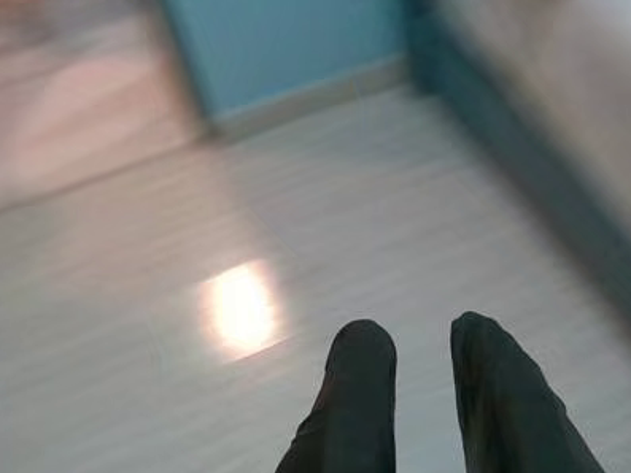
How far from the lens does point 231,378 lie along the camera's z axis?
100.1cm

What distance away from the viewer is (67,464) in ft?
3.148

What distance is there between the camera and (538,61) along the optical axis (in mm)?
823

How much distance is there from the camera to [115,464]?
94.3 centimetres

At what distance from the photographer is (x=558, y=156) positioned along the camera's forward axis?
2.786ft

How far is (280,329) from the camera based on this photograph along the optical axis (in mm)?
1046

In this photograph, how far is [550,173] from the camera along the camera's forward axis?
0.912 meters
